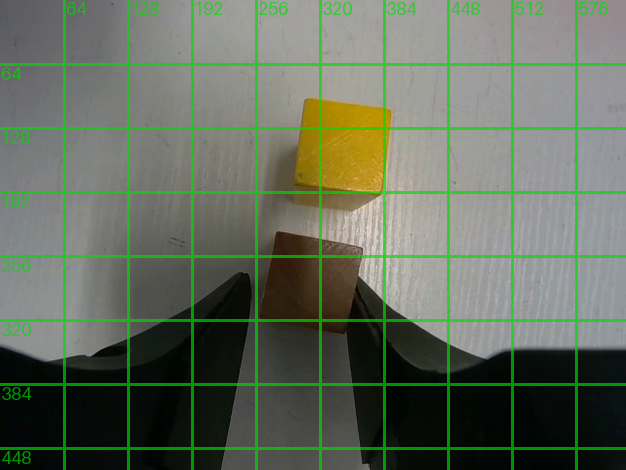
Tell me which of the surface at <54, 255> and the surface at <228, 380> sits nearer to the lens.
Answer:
The surface at <228, 380>
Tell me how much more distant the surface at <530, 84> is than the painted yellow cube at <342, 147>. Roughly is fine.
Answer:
2 inches
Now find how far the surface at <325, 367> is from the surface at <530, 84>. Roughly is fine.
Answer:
6 inches
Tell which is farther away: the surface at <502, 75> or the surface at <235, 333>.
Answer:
The surface at <502, 75>
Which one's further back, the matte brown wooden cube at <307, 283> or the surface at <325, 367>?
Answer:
The surface at <325, 367>
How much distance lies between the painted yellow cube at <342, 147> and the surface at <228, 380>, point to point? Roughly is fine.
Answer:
3 inches
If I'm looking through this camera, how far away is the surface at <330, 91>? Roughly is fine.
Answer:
6 inches
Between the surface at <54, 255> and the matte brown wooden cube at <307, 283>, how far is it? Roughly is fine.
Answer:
4 inches
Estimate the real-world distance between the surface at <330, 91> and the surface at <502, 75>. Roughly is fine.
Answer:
3 inches
